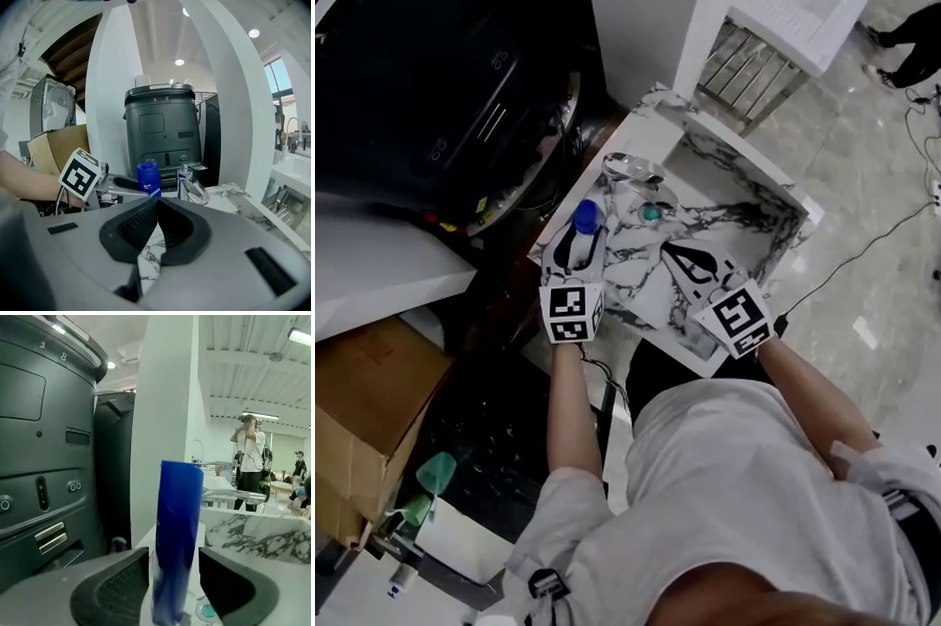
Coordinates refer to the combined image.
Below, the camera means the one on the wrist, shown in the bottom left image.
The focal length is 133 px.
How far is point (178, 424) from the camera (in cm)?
48.9
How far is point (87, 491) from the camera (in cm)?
45.7
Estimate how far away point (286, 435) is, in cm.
363.4
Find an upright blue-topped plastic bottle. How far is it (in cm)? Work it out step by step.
Position in the image: (179, 523)
Opposite edges: (155, 543), (195, 546)
Size in the image = sqrt((195 - 155)^2 + (546 - 543)^2) = 40 px
Actual size: about 3.1 cm
Distance from the camera = focal length * actual size / size in the image = 133 * 3.1 / 40 = 10.3 cm
